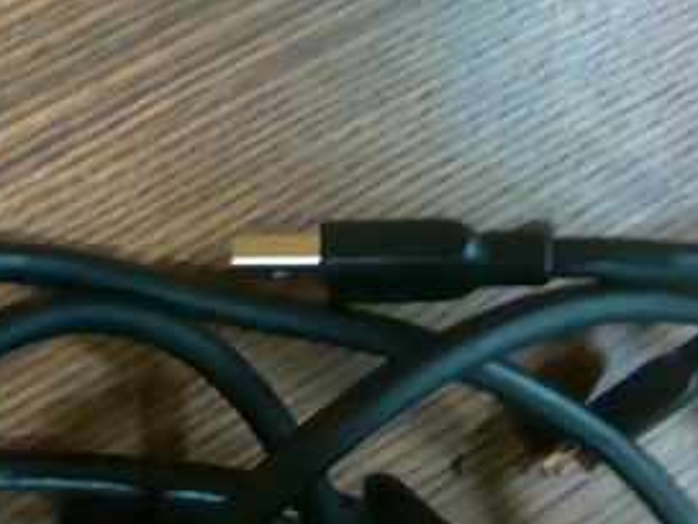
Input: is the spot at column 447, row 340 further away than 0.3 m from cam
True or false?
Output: false
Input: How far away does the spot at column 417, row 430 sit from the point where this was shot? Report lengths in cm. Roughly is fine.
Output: Close to 14 cm.
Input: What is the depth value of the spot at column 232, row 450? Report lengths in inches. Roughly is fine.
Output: Approximately 5 in.
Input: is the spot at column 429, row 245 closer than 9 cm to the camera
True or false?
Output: false
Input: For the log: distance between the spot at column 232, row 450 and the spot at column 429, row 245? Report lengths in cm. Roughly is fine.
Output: I'd say 4 cm.
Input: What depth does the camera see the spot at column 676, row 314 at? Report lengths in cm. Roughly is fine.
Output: Depth: 14 cm.
